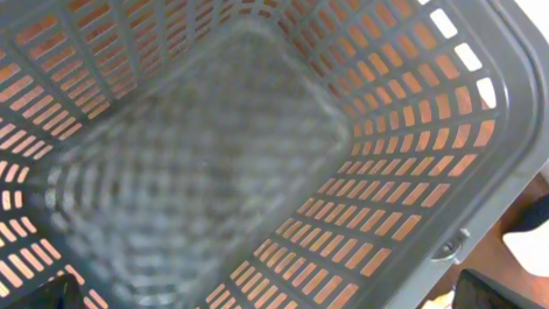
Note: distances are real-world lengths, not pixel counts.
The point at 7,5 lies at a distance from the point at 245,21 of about 30 centimetres.
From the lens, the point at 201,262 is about 44 centimetres away.
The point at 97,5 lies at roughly 25 centimetres from the camera.
